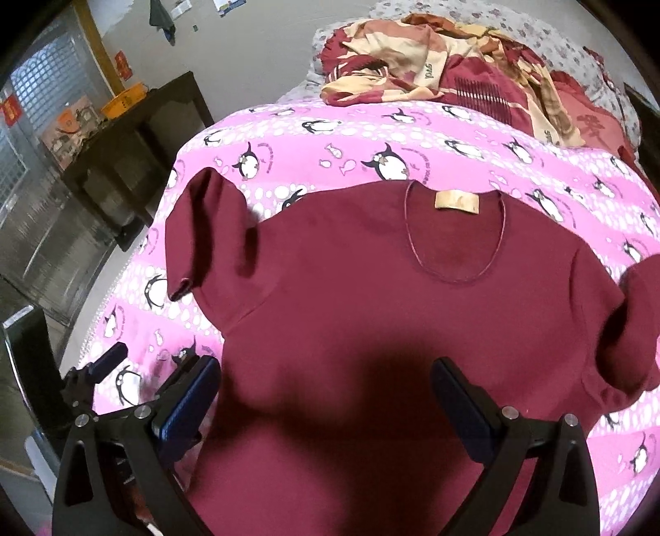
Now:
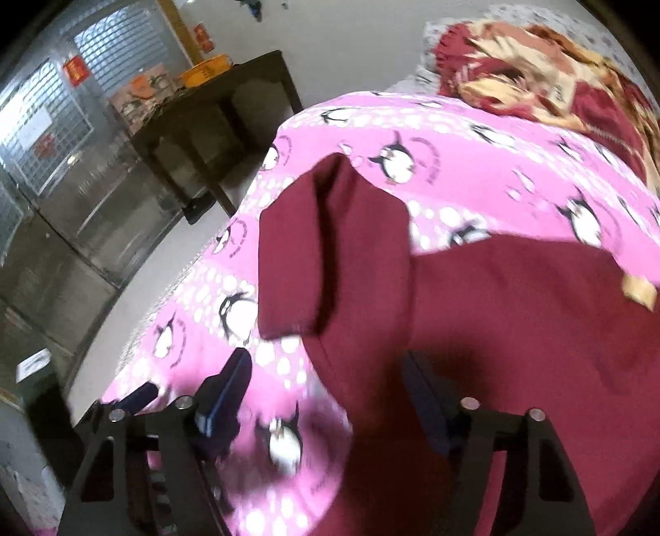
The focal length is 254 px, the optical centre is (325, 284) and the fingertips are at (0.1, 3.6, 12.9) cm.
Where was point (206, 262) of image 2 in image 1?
[134, 263]
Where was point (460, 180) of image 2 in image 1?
[287, 165]
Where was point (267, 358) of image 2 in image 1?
[175, 313]
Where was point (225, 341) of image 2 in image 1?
[150, 311]
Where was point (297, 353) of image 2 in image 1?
[192, 304]
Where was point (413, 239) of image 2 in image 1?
[259, 214]
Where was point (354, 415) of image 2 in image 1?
[226, 334]
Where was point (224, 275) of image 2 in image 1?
[146, 267]
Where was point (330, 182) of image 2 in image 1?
[204, 189]
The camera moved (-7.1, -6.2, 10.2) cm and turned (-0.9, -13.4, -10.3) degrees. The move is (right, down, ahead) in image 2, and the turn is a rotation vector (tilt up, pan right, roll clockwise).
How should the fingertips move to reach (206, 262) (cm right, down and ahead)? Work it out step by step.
In image 1: (134, 263)
Lens distortion: too large to triangulate
Depth ≈ 29.2 cm
Right of the camera ≈ -14.8 cm
Down from the camera ≈ -2.6 cm
Offset = (right, down, depth) - fingertips = (-14.8, -2.6, 29.2) - (0.1, 3.6, 12.9) = (-14.9, -6.2, 16.3) cm
Would closing now pinch that exact spot? no
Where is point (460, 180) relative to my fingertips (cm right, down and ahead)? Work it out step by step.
In image 1: (287, 165)
Lens distortion: too large to triangulate
Depth ≈ 18.9 cm
Right of the camera ≈ 12.0 cm
Down from the camera ≈ -9.2 cm
Offset = (right, down, depth) - fingertips = (12.0, -9.2, 18.9) - (0.1, 3.6, 12.9) = (11.9, -12.8, 6.0) cm
Would closing now pinch that exact spot? no
